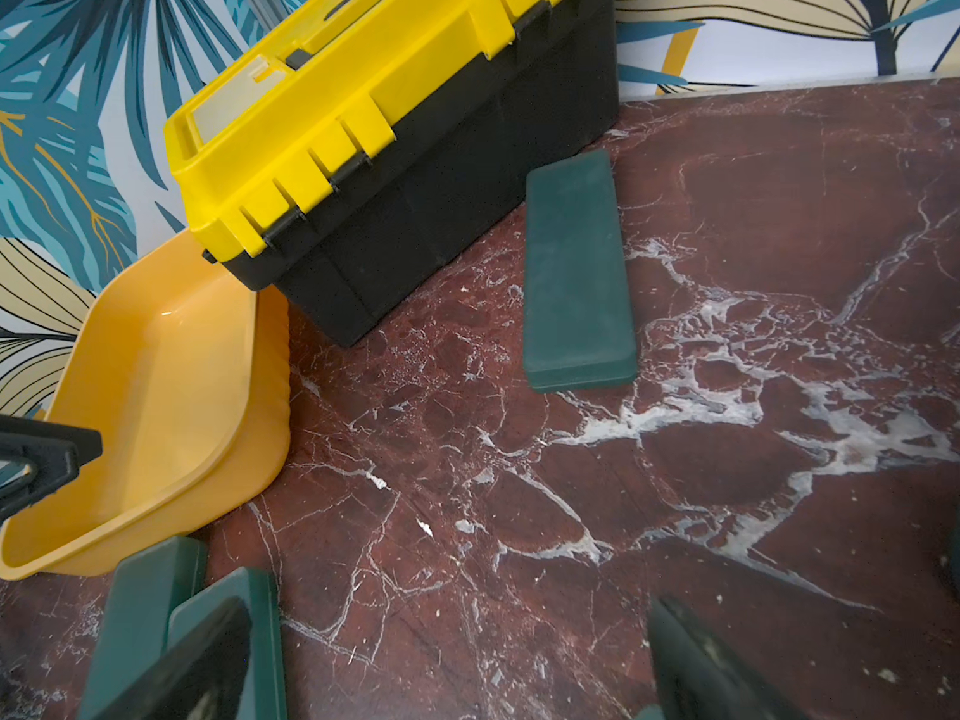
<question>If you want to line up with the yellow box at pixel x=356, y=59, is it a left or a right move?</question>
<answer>left</answer>
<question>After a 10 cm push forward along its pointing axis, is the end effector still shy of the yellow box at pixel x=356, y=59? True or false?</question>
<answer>true</answer>
